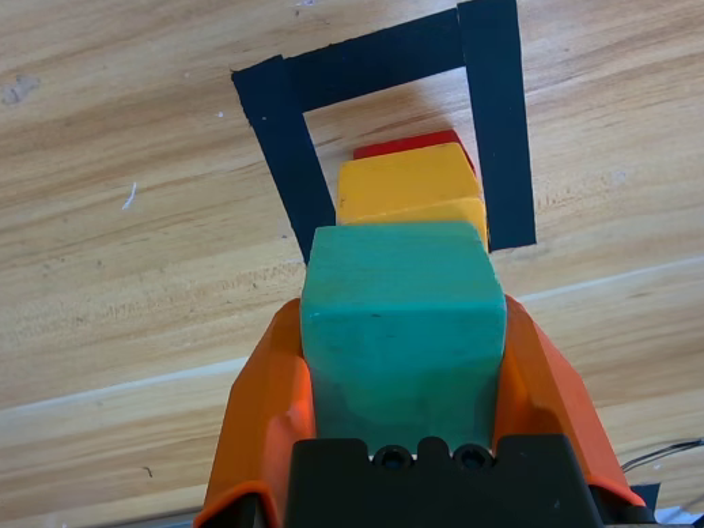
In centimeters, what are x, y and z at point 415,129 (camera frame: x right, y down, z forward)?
(2.4, -5.1, 20.8)

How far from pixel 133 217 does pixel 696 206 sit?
240 millimetres

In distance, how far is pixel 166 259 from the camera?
0.238 meters

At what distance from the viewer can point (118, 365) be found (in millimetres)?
272

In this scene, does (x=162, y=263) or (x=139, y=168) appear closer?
(x=139, y=168)

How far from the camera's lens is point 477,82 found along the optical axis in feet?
0.650

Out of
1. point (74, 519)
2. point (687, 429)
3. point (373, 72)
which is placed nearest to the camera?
point (373, 72)

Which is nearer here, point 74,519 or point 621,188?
point 621,188

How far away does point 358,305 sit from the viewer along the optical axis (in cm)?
10.5

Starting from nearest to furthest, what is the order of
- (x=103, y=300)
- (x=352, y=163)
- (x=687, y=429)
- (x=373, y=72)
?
1. (x=352, y=163)
2. (x=373, y=72)
3. (x=103, y=300)
4. (x=687, y=429)

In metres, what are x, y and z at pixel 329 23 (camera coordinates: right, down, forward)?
(-0.008, -0.083, 0.187)

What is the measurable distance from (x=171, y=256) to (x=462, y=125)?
0.444ft

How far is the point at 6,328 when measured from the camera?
25.9cm

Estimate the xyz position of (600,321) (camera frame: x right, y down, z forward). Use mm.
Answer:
(123, 29, 260)

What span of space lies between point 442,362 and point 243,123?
13.5 cm

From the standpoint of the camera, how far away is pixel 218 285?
246 mm

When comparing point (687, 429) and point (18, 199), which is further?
point (687, 429)

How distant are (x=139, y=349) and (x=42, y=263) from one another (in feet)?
0.196

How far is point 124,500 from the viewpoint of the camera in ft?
1.097

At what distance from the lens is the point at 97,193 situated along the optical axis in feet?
0.726

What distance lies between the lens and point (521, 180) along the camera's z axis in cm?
21.9

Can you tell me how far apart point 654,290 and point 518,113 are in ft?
0.380

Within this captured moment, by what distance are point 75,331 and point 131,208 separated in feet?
0.256
